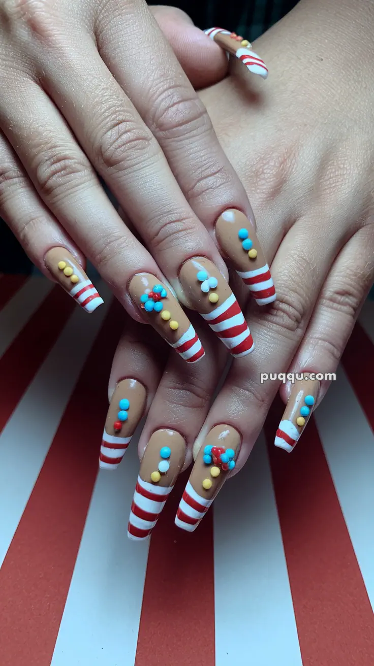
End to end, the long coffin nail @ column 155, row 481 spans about 4cm.
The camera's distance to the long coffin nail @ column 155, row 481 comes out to 21cm.
